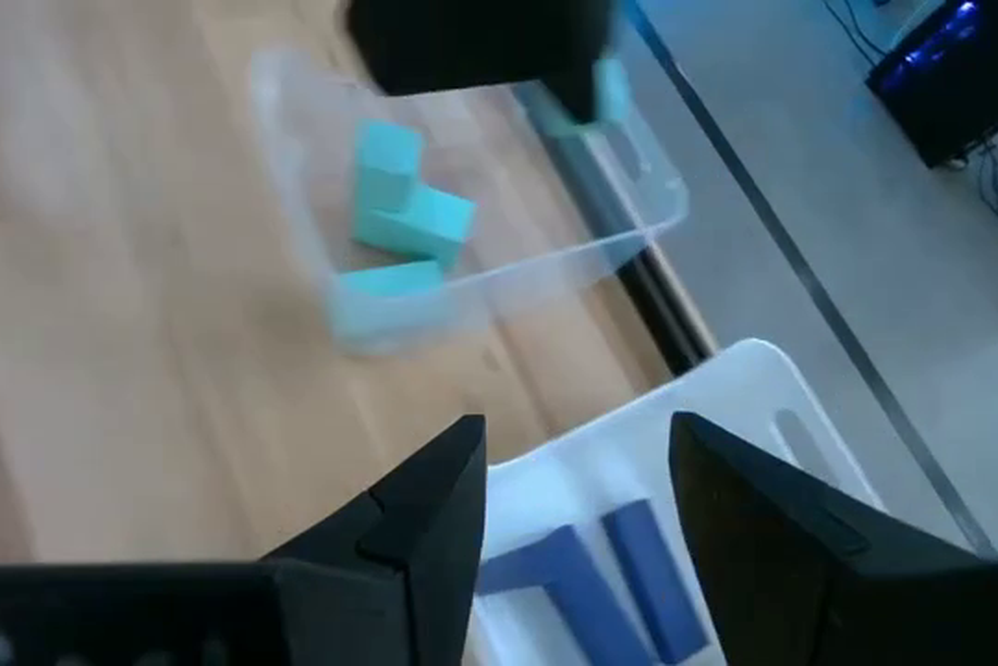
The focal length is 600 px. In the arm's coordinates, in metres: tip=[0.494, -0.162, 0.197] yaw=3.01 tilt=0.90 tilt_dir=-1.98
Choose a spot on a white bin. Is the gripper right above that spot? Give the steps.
White bin: at (315, 110)
Where the gripper would land: (412, 570)
Error right in the image ≈ -0.086 m
Error up in the image ≈ 0.258 m
Image right, in the arm's axes = (cos(yaw), sin(yaw)) = (cos(3.01), sin(3.01)) = (-0.991, 0.131)
Image up, in the arm's axes = (-sin(yaw), cos(yaw)) = (-0.131, -0.991)
Move = error right × image right + error up × image up = -0.086 × (-0.991, 0.131) + 0.258 × (-0.131, -0.991) = (0.051, -0.267) m
New position = tip + move = (0.494, -0.162) + (0.051, -0.267) = (0.545, -0.429) m
Distance to move = √(0.051² + (-0.267)²) = 0.272 m
Lined up (within 0.02 m)? 0.272 ≥ 0.02, so no
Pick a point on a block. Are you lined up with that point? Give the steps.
Block: at (389, 156)
Where the gripper would land: (412, 570)
Error right in the image ≈ -0.039 m
Error up in the image ≈ 0.176 m
Image right, in the arm's axes = (cos(yaw), sin(yaw)) = (cos(3.01), sin(3.01)) = (-0.991, 0.131)
Image up, in the arm's axes = (-sin(yaw), cos(yaw)) = (-0.131, -0.991)
Move = error right × image right + error up × image up = -0.039 × (-0.991, 0.131) + 0.176 × (-0.131, -0.991) = (0.016, -0.180) m
New position = tip + move = (0.494, -0.162) + (0.016, -0.180) = (0.510, -0.342) m
Distance to move = √(0.016² + (-0.180)²) = 0.181 m
Lined up (within 0.02 m)? 0.181 ≥ 0.02, so no
